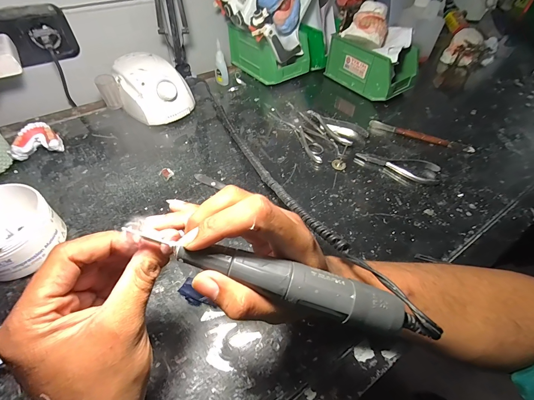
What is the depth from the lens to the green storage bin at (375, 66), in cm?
57.7
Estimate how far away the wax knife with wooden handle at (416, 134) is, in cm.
47.8
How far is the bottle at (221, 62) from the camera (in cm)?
56.3
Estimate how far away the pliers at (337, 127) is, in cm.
49.0
